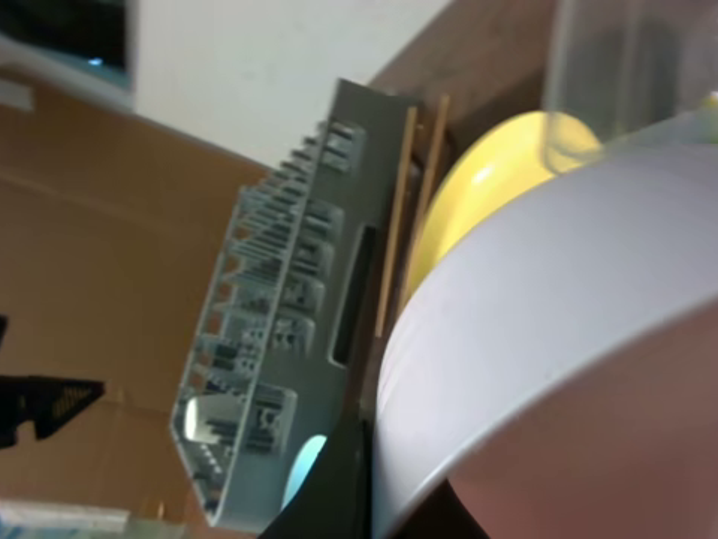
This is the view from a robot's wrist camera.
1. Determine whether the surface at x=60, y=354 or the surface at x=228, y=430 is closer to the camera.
the surface at x=228, y=430
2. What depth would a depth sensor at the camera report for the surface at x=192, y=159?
110.5 cm
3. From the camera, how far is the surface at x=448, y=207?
39.7 cm
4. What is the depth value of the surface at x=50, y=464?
93.5 cm
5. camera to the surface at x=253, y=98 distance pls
89.9 cm
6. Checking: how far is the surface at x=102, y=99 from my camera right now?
103.2 cm
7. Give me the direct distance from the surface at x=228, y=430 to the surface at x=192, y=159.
68.4 cm
